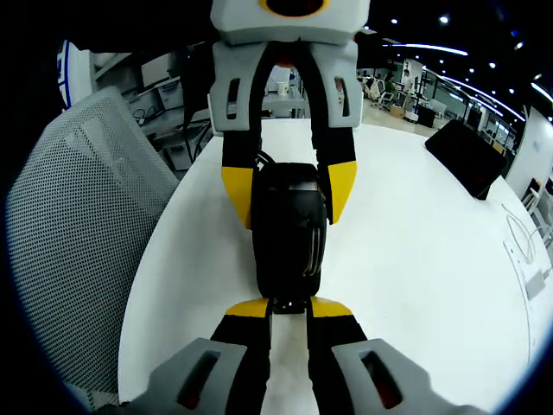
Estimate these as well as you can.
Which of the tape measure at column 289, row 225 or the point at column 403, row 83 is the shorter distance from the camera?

The nearer one is the tape measure at column 289, row 225.

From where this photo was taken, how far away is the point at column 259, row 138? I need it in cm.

10.9 cm from the camera.

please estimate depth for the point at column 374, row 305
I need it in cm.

I'd say 12.5 cm.

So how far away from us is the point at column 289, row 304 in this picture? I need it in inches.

Depth: 4.5 in.

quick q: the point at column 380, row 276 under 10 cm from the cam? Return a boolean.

false

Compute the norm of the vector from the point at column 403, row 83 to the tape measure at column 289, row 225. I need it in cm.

approx 609.9 cm

